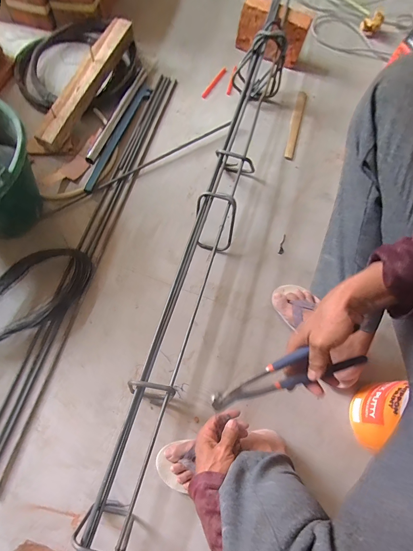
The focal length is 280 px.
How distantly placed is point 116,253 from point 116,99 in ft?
1.567

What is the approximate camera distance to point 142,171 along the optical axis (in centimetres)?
76.6

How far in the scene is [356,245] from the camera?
1.562ft

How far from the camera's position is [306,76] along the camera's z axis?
3.179 feet

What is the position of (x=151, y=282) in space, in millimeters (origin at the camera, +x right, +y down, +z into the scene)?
(-136, 28, 660)

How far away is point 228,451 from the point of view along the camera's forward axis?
1.269ft

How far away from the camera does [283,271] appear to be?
72.0 cm

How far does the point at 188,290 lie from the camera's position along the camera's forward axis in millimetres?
670

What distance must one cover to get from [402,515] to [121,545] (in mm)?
402

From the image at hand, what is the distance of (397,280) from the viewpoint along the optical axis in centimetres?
34.4

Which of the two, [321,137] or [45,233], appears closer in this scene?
[45,233]

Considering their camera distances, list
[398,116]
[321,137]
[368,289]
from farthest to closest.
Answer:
1. [321,137]
2. [398,116]
3. [368,289]

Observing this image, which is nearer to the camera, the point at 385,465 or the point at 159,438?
the point at 385,465

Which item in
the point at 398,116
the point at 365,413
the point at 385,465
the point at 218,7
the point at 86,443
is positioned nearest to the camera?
the point at 385,465

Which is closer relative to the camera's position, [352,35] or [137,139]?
[137,139]

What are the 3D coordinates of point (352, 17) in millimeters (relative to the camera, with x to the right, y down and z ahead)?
(429, -757, 1099)

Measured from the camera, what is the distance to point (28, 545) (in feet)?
1.259

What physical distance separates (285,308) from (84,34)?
3.262 feet

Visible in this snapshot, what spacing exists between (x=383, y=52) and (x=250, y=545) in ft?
4.337

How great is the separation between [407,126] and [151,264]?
1.592 ft

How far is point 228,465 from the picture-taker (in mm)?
370

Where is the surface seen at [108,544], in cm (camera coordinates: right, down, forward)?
(-18.2, 50.4, 41.0)

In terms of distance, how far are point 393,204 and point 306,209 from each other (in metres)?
0.359
